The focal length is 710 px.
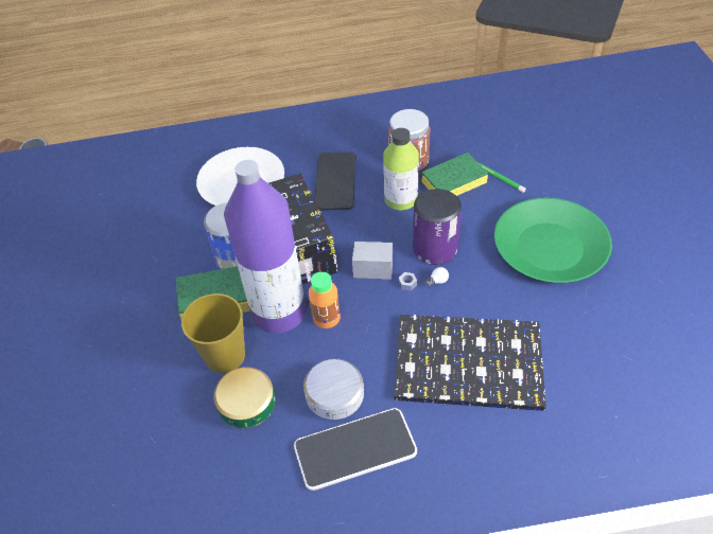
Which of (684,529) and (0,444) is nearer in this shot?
(684,529)

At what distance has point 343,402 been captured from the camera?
3.245ft

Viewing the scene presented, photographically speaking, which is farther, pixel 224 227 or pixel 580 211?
pixel 580 211

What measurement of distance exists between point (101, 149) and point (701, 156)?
1142mm

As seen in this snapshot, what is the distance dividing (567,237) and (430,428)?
421mm

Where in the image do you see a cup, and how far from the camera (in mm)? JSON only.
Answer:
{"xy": [215, 325], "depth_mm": 1078}

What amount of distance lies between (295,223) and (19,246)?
52.5 centimetres

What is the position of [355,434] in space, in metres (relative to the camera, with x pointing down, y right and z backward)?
(0.233, -0.001, -0.986)

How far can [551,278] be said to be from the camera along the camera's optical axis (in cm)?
113.0

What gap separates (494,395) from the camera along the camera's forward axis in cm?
101.1

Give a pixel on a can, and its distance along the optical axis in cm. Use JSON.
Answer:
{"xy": [436, 226], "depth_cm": 110.5}

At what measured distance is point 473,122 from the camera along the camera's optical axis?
1406 millimetres

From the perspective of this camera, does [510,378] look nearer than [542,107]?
Yes

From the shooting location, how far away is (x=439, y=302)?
1133 mm

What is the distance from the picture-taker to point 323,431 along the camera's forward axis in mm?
991

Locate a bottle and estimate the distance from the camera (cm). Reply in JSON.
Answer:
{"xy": [400, 171], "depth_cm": 119.3}

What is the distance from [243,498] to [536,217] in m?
0.666

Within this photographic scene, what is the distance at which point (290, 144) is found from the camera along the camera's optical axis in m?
1.393

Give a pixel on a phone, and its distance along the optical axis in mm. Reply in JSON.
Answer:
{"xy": [335, 181], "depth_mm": 1308}

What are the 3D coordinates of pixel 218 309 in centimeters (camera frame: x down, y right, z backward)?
(6.4, -20.8, -105.7)

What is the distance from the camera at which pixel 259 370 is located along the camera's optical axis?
1.031 meters
